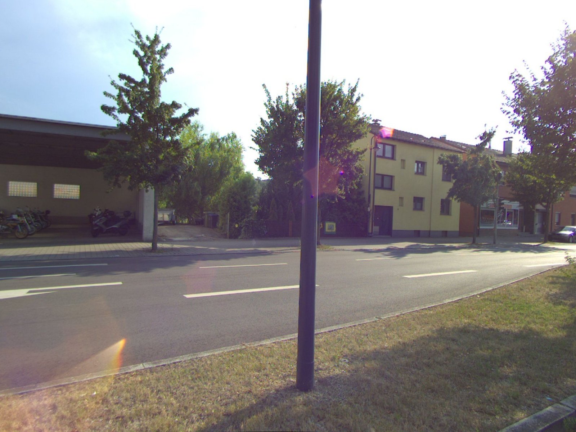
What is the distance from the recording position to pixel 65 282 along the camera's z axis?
7203 millimetres

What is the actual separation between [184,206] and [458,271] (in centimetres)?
2254

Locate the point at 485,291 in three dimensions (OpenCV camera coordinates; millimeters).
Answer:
(3800, 1390, 6907)

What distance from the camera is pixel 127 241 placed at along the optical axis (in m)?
15.9

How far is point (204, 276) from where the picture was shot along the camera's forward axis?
835 cm

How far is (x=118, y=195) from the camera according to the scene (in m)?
33.7

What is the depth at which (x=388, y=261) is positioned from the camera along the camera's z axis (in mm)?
12197

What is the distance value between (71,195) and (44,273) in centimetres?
2776

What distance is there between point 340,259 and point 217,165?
1742 cm

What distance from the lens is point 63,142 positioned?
737 inches

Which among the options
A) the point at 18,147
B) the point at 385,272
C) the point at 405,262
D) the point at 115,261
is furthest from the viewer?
the point at 18,147

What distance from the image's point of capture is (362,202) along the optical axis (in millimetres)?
25810

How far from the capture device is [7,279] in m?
7.46

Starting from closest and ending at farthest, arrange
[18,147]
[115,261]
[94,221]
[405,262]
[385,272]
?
[385,272], [115,261], [405,262], [94,221], [18,147]

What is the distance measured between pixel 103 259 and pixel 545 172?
1178cm

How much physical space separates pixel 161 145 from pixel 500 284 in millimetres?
11905

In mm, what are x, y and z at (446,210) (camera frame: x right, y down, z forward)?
(13597, -430, 30804)

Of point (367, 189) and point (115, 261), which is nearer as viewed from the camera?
point (115, 261)

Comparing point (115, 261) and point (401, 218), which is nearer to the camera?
point (115, 261)

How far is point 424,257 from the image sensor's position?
13633 mm

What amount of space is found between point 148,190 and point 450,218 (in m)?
25.0

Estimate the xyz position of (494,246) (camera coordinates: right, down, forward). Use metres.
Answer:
(11.69, 1.68, 20.36)
